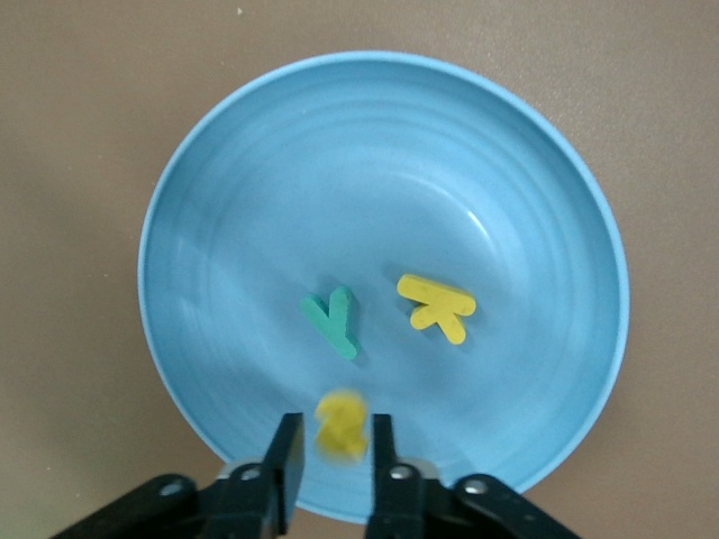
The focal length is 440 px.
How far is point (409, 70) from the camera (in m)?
0.15
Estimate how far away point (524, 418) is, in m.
0.18
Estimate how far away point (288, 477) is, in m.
0.14
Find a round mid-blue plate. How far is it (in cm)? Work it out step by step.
Location: (225, 168)
Endpoints: (144, 329), (620, 234)
Size in pixels = sqrt((620 - 144)^2 + (329 - 234)^2) = 485 px
Physical size: about 19.6 cm
Distance = focal length * physical size / size in pixels = 440 * 19.6 / 485 = 17.8 cm
